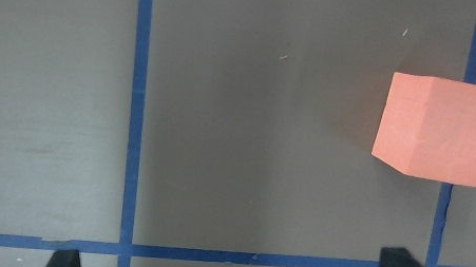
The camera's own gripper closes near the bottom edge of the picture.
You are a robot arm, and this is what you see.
The orange block located at (445, 130) lies ahead of the gripper tips, along the gripper axis, by 16 cm.
Centering the claw on the orange block located at (445, 130) means moving it 14 cm right and 1 cm up.
